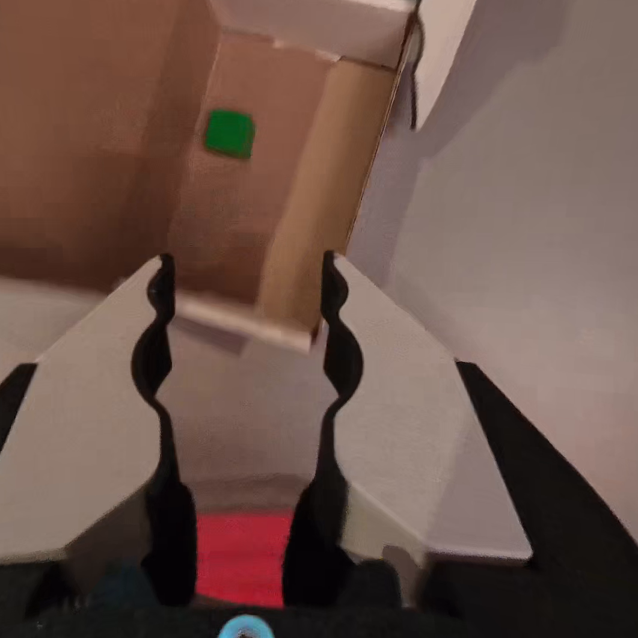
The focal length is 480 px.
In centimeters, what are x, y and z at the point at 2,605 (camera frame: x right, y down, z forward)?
(-3.7, 3.3, 5.2)

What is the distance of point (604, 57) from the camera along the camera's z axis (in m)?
0.25

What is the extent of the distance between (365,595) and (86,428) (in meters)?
0.05

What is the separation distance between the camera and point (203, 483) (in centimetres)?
28.2

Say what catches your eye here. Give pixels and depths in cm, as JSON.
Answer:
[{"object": "lid", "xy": [27, 109], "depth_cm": 16.7}]

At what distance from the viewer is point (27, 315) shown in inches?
11.11

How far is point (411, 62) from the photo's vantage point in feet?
0.83

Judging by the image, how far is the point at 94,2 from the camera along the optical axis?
177 millimetres

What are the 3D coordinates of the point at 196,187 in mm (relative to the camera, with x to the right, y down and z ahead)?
(-72, -75, 268)

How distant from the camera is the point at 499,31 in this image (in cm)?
25.6

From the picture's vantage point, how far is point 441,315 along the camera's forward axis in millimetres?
267

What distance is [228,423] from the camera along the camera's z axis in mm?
278
